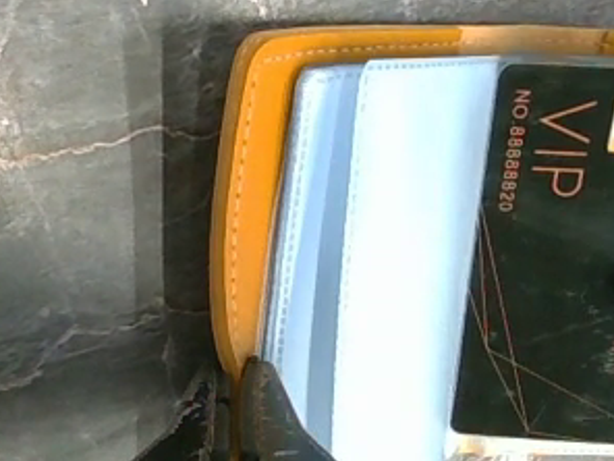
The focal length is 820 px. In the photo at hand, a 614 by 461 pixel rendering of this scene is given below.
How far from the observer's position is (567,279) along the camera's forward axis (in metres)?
0.178

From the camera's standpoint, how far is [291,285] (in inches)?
5.59

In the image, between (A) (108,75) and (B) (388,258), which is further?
(B) (388,258)

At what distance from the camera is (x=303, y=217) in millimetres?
139

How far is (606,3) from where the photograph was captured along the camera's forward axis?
0.196m

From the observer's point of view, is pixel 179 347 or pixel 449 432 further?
pixel 449 432

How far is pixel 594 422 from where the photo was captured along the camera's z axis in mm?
190

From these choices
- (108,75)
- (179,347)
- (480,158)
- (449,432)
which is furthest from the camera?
(449,432)

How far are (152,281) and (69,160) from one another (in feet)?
0.087

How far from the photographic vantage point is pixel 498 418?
188 mm

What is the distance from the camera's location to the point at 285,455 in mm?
99

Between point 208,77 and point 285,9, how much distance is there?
0.060 feet

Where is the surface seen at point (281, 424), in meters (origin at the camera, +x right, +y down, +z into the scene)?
(-0.004, 0.027, 0.112)

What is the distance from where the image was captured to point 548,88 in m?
0.166

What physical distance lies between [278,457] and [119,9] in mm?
68

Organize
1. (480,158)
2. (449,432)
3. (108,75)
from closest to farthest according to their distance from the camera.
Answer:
(108,75) → (480,158) → (449,432)

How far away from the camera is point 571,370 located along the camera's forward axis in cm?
18.5

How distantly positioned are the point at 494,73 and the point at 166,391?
8.8 cm

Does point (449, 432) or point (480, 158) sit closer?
point (480, 158)

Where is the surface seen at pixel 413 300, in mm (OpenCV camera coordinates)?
(21, 14, 165)

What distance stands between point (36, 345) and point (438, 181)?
81mm

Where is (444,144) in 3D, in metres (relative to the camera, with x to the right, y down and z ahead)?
(0.026, -0.016, 0.158)

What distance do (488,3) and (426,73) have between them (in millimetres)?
33
